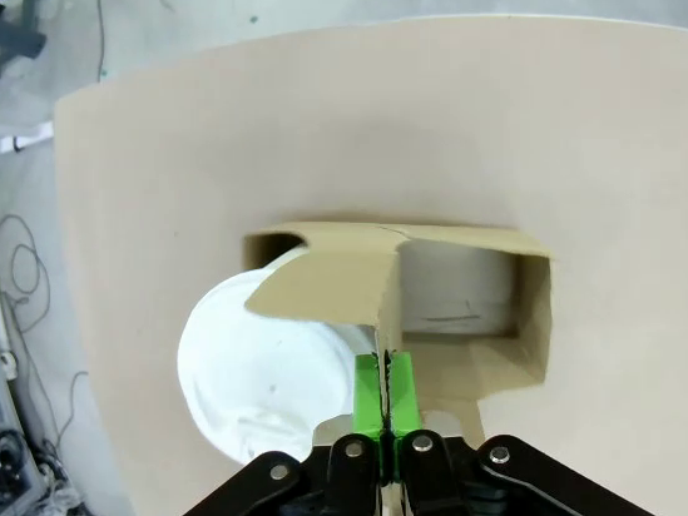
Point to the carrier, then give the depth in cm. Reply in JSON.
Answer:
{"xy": [460, 343], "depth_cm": 33.1}

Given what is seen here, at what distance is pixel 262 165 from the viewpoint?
344 millimetres

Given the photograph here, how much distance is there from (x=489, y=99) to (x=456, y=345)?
186 mm

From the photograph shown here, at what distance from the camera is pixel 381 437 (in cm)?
11.5

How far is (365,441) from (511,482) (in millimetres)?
37

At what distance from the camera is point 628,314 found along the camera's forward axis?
1.039ft

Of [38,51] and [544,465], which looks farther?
[38,51]

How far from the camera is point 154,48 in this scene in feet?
4.061

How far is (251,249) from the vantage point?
350 mm

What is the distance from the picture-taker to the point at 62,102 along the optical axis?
0.364 metres

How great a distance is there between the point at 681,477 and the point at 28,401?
2.026m

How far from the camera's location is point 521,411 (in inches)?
13.36

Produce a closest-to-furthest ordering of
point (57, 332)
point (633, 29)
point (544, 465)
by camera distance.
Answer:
point (544, 465) < point (633, 29) < point (57, 332)

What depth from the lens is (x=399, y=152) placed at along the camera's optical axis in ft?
1.077

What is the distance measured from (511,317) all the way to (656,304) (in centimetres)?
12.9

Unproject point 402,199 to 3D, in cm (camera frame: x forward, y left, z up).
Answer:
(33.2, -4.3, 4.3)

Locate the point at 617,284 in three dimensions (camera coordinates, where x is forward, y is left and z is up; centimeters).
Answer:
(31.6, -21.6, -2.0)

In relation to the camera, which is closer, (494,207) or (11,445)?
(494,207)
